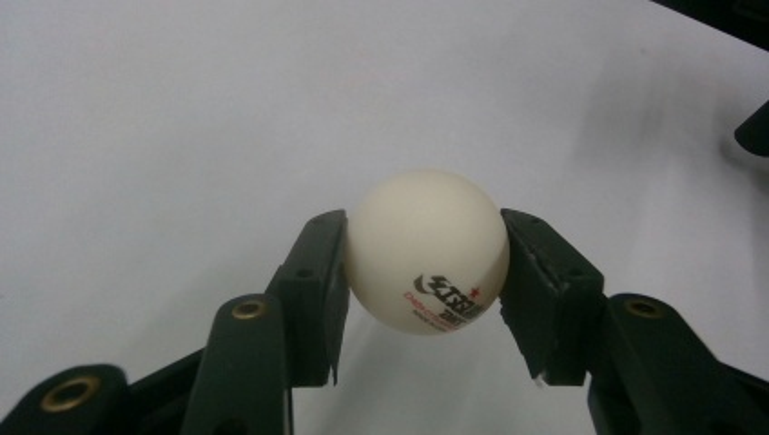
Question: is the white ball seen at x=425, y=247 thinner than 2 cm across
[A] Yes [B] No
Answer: [B]

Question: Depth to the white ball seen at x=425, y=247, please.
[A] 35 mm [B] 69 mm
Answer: [B]

